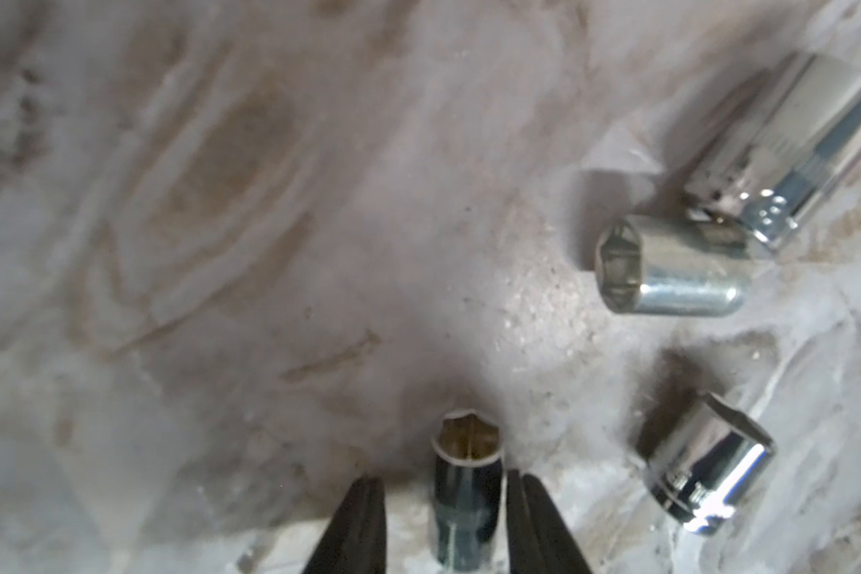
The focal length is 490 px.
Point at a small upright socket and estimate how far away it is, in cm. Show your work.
Position in the image: (465, 495)
Endpoints: (433, 491), (502, 492)
Size in pixels = sqrt((502 - 433)**2 + (492 - 491)**2) = 69 px
Real size ~ 1.3 cm
Distance = focal length * real size / size in pixels = 490 * 1.3 / 69 = 9.2 cm
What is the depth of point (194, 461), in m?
0.09
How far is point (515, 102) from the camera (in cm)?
7.8
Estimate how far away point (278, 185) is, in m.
0.08
